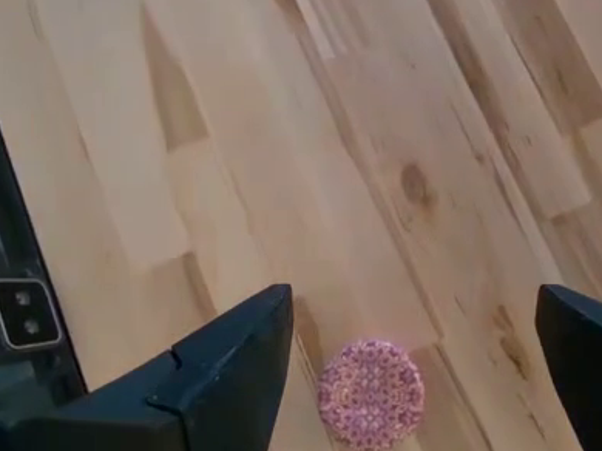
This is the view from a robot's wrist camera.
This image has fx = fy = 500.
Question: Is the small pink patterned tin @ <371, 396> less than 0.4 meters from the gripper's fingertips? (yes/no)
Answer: Yes

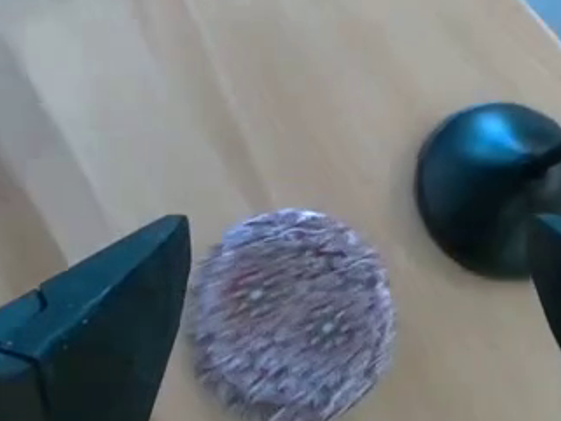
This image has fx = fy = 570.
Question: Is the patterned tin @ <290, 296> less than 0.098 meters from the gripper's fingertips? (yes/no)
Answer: Yes

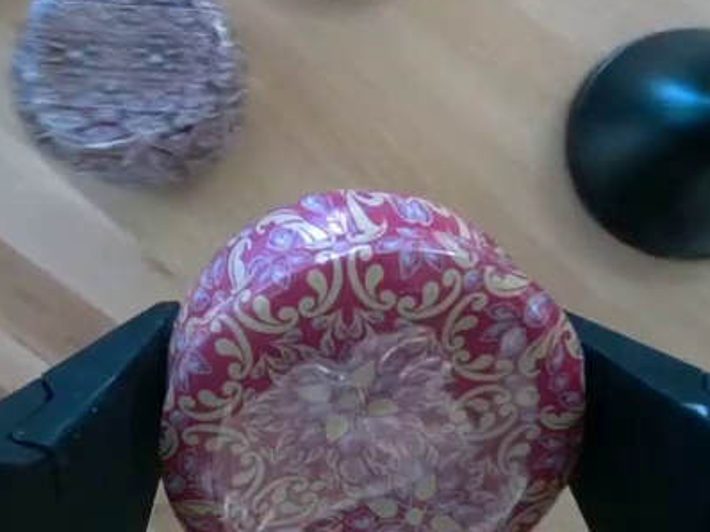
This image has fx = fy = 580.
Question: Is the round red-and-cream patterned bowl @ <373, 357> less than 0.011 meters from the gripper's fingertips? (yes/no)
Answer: No

